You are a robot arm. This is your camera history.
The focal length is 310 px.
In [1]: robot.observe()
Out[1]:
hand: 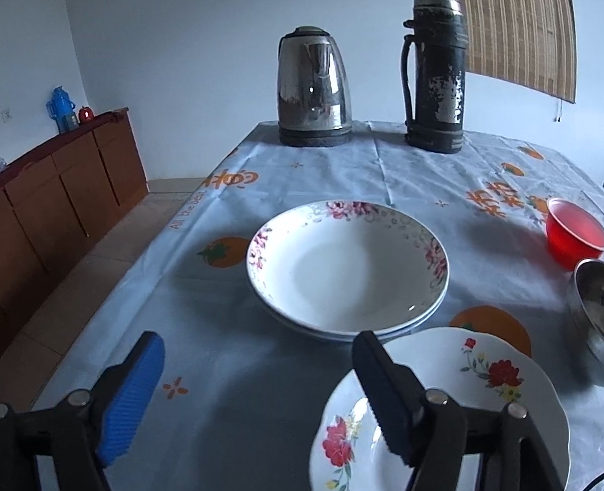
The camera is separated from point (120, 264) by 63.4 in.
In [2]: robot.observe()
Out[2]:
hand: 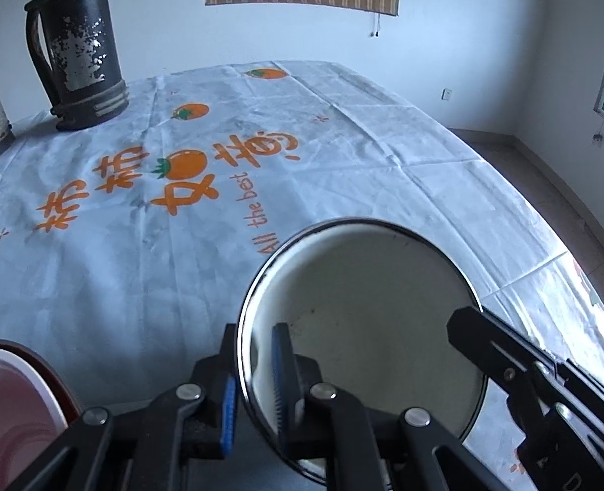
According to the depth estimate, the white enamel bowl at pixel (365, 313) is 5.6 in from the camera.
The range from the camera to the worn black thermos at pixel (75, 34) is 9.9 in.
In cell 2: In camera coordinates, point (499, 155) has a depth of 93.8 in.
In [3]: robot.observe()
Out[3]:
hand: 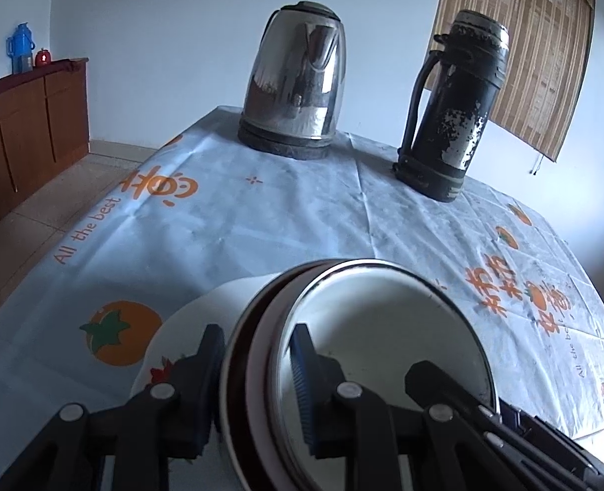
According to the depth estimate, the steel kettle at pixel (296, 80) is 15.6 in from the camera.
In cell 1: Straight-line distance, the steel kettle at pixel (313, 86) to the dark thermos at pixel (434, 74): 9.6 in.
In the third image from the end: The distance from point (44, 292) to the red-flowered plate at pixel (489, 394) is 80.2 in.
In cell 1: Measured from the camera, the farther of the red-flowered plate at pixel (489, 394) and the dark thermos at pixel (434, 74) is the dark thermos.
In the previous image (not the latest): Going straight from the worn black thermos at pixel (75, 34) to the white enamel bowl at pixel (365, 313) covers 18.5 in.
